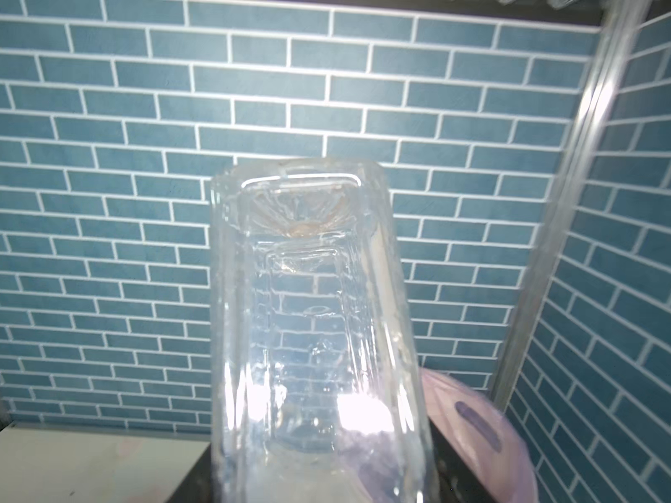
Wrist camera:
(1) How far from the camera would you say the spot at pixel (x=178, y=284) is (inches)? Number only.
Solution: 22.5
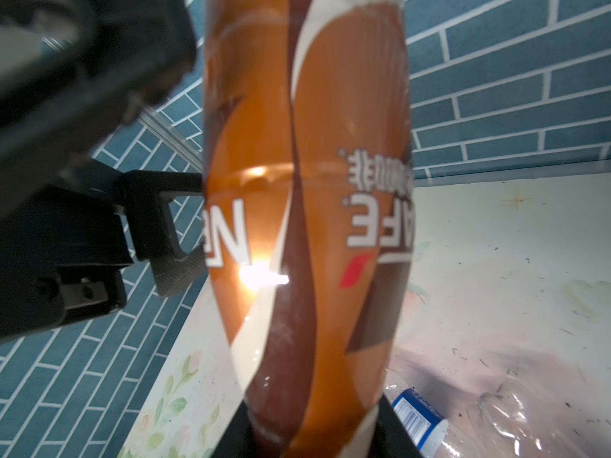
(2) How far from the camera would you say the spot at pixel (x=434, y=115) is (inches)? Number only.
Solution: 15.0
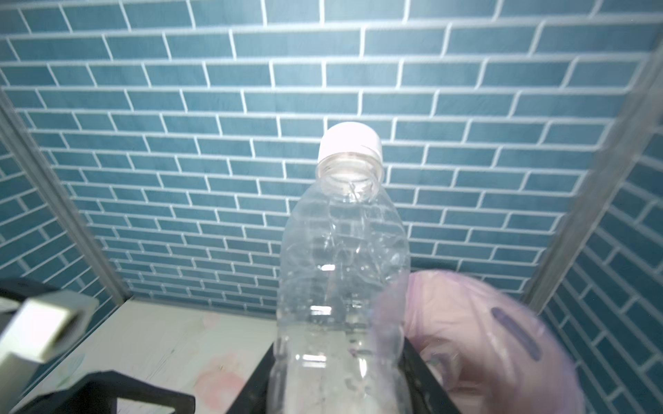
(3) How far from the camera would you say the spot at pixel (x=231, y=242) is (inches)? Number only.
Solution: 24.6
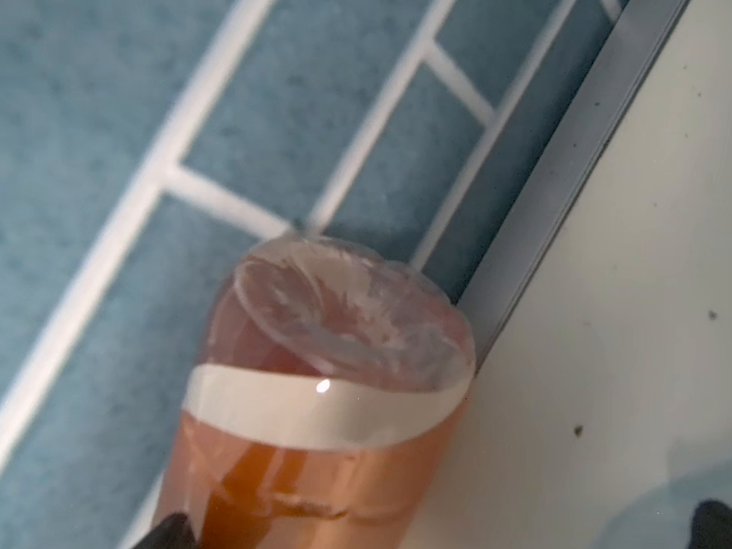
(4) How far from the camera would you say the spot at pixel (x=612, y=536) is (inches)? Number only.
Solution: 4.1
